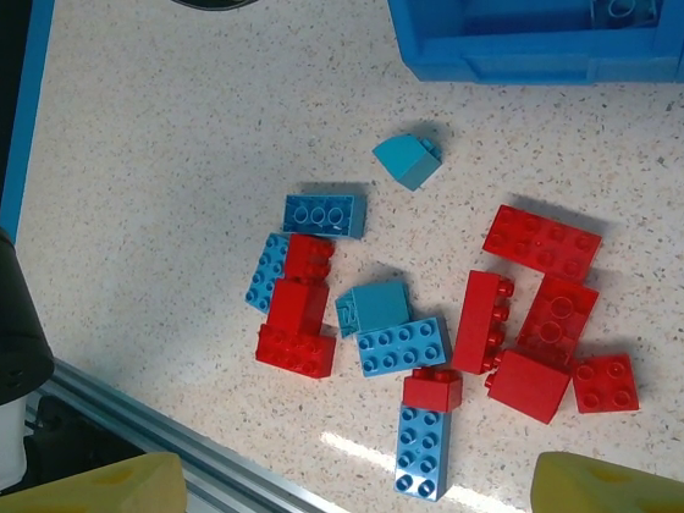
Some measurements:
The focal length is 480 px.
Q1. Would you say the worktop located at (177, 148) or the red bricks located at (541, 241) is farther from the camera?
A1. The worktop.

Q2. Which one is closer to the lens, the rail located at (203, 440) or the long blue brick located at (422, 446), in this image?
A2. Going with the long blue brick.

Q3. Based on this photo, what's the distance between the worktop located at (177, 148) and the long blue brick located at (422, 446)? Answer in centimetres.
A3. Looks like 37.7 centimetres.

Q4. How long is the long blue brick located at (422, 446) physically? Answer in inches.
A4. Estimated 2.3 inches.

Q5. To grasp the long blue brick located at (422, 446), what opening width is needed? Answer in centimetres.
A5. About 3.4 centimetres, judging by the image.

